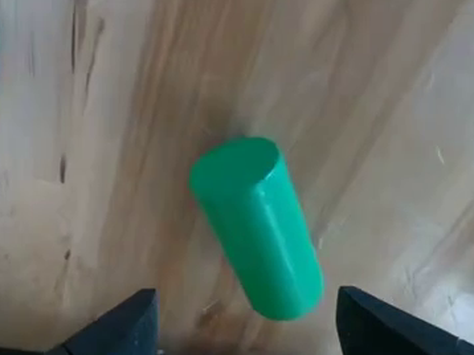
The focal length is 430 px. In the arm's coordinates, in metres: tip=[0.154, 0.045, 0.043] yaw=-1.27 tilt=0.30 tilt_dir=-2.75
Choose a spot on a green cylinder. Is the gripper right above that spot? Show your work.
Green cylinder: at (242, 188)
Spot straight below the gripper: (242, 225)
Error right in the image ≈ 0.000 m
Error up in the image ≈ 0.013 m
Image right, in the arm's axes = (cos(yaw), sin(yaw)) = (cos(-1.27), sin(-1.27)) = (0.296, -0.955)
Image up, in the arm's axes = (-sin(yaw), cos(yaw)) = (0.955, 0.296)
Move = error right * image right + error up * image up = 0.000 * (0.296, -0.955) + 0.013 * (0.955, 0.296) = (0.012, 0.004) m
New position = tip + move = (0.154, 0.045) + (0.012, 0.004) = (0.166, 0.049) m
Length of the move = sqrt(0.012^2 + 0.004^2) = 0.013 m
Lined up (within 0.02 m)? 0.013 < 0.02, so yes
